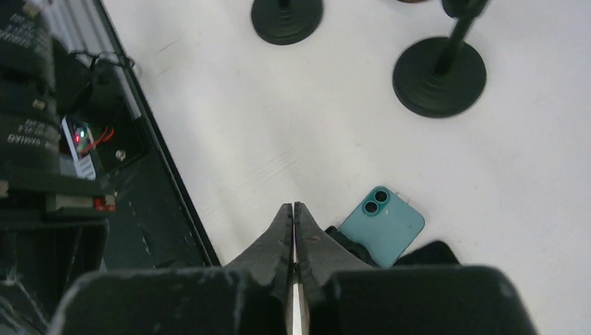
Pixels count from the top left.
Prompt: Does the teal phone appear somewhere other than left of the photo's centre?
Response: yes

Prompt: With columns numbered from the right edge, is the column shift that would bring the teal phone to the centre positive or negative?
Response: positive

